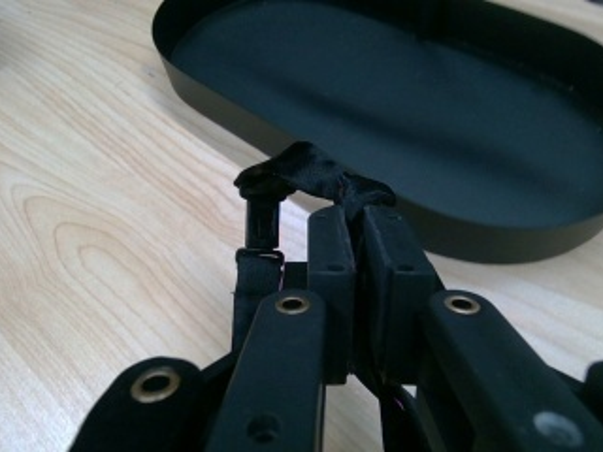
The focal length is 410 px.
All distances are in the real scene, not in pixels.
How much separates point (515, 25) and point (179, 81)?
19.8 centimetres

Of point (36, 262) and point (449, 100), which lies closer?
point (36, 262)

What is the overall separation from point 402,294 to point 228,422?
0.039 meters

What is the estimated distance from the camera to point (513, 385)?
5.1 cm

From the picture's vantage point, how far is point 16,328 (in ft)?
0.587

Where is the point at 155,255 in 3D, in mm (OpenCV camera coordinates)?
(-68, 14, 194)

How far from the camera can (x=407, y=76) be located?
0.251 m

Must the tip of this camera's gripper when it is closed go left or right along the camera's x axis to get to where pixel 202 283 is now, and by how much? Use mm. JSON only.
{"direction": "left", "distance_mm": 57}

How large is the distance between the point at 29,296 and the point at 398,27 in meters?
0.270

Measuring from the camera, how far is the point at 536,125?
21.8 centimetres

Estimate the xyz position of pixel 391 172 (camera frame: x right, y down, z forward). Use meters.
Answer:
(0.046, -0.028, 0.209)

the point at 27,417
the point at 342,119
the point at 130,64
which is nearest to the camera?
the point at 27,417

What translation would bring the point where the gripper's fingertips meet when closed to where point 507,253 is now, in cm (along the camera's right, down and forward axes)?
(7.2, 0.5, 5.5)

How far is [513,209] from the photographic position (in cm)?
18.9

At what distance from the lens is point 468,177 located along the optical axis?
20.2cm

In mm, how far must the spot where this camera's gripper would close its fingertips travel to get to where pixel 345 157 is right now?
114

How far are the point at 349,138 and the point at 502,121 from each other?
0.282ft

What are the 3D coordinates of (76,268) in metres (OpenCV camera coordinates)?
(-0.104, 0.020, 0.194)

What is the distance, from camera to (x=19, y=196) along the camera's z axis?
22.3cm

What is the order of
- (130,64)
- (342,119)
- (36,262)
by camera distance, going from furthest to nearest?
(130,64) > (342,119) > (36,262)

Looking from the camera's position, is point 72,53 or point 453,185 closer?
point 453,185

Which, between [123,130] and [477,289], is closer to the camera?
[477,289]

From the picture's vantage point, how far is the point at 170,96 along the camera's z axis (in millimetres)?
262

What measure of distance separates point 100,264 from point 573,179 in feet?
0.759

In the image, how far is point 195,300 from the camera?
0.179m

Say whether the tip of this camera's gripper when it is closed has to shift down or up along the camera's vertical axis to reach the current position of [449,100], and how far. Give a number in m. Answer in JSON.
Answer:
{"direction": "up", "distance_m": 0.080}

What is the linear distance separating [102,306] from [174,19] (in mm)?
203
